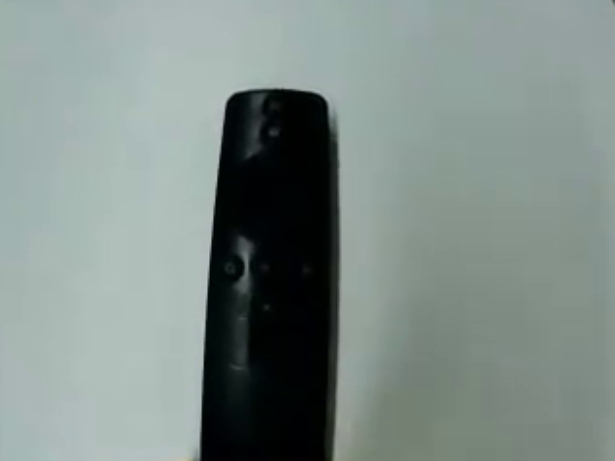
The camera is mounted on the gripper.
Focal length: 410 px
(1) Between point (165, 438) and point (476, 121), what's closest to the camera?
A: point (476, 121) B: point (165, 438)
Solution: B: point (165, 438)
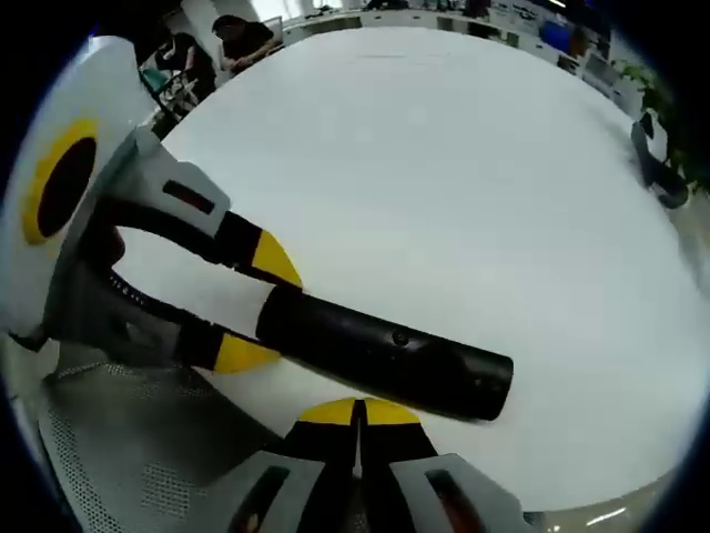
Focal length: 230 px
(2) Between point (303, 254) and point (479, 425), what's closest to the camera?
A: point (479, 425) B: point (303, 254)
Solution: A: point (479, 425)
